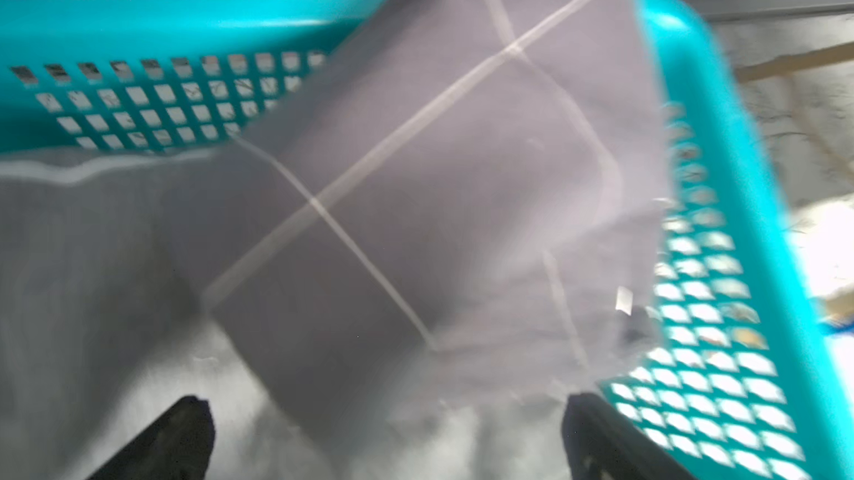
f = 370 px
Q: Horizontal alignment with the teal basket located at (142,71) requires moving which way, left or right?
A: From what I can see, left.
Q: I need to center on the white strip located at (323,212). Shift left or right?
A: That's left.
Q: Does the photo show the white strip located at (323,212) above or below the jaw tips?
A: The white strip located at (323,212) appears above the jaw tips in the photo.
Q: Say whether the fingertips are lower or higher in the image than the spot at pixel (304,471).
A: The fingertips are higher in the image.
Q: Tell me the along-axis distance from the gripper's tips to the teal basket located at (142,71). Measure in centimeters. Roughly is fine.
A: Estimated 9 cm.
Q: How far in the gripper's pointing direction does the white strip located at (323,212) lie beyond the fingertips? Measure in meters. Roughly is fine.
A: 0.03 m or so.
